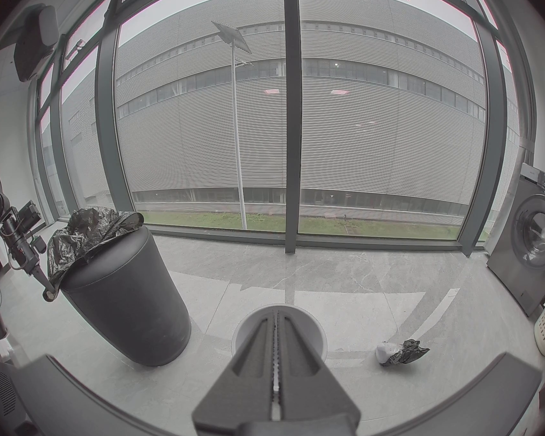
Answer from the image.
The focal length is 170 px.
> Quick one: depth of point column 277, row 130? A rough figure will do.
82 cm
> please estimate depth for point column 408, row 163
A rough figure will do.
75 cm
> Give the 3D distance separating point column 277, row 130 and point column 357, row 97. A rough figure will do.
45 cm
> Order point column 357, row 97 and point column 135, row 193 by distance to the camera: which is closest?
point column 357, row 97
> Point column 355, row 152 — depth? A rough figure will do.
80 cm
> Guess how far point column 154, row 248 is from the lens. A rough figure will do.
41 cm
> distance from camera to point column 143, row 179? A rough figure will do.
108 cm
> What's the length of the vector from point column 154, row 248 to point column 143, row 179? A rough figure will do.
102 cm
